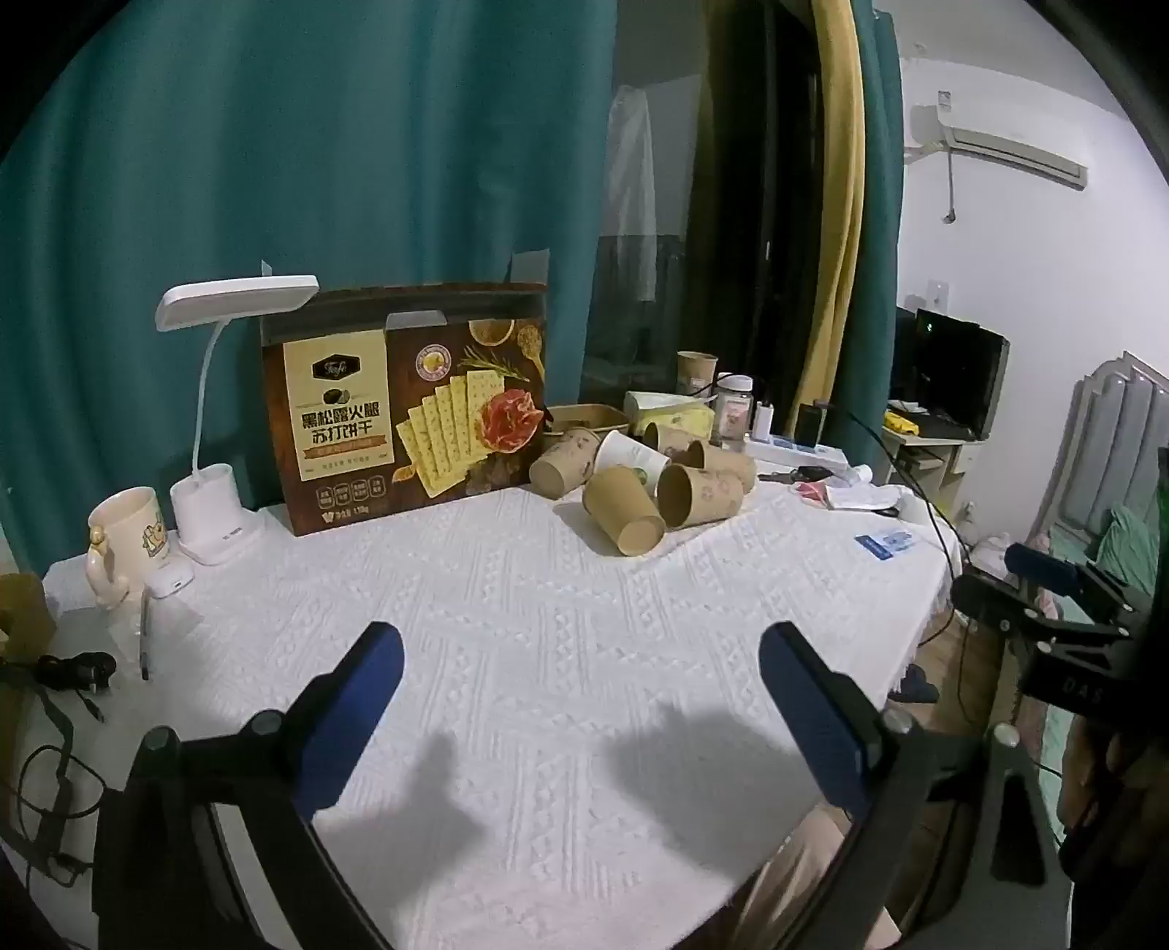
[request] For my lab report, what is the width of the brown paper cup at (619, 503)? I need it in inches. Just the number.
[reply] 2.3
[request] Sanity check: how long is the brown paper cup at (619, 503) really? I need it in inches. Just the number.
[reply] 3.9
[request] Is the white desk lamp nearer the camera than the white textured cloth at (582, 763), or is it the reverse?
[reply] white textured cloth
